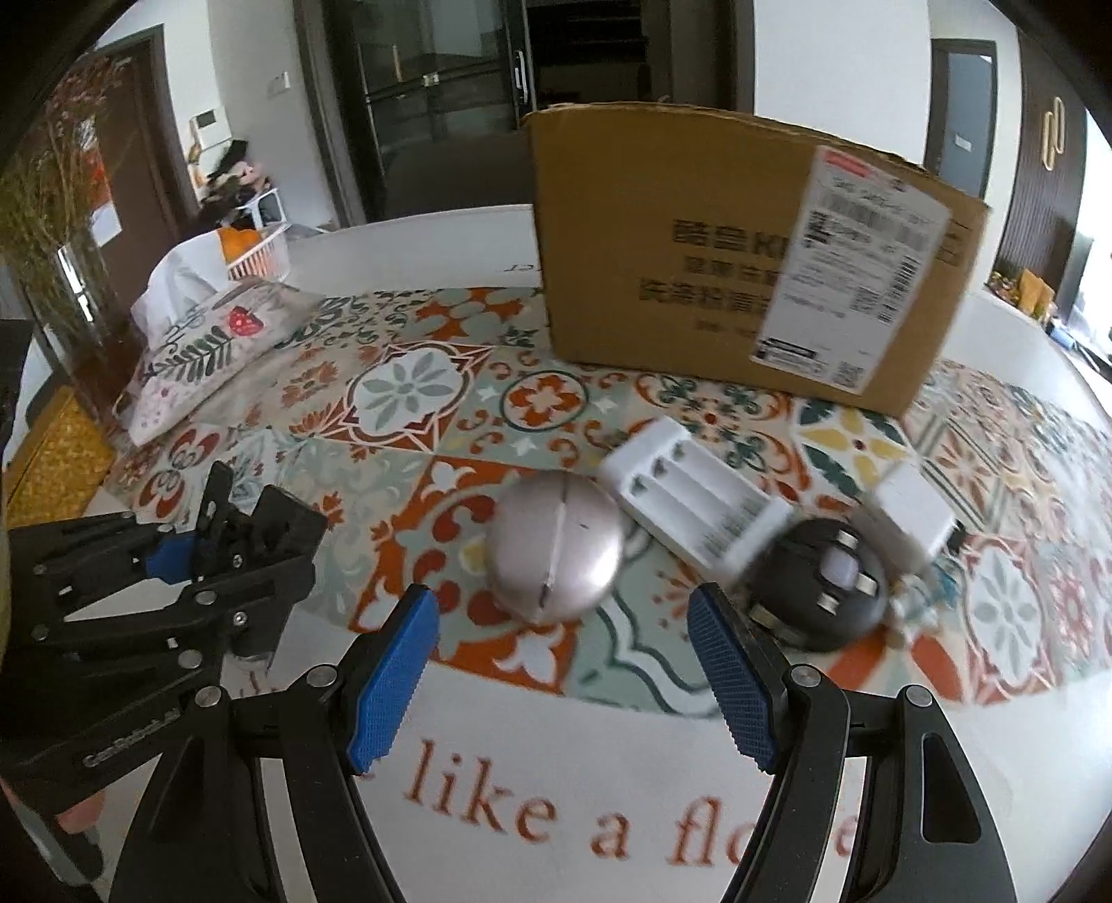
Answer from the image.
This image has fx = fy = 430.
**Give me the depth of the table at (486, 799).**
11.5 centimeters

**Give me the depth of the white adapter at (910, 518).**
13.6 centimeters

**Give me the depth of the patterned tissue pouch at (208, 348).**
27.0 centimeters

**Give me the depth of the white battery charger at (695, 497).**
18.0 centimeters

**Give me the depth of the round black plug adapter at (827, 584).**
12.8 centimeters

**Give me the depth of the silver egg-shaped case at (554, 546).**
14.6 centimeters

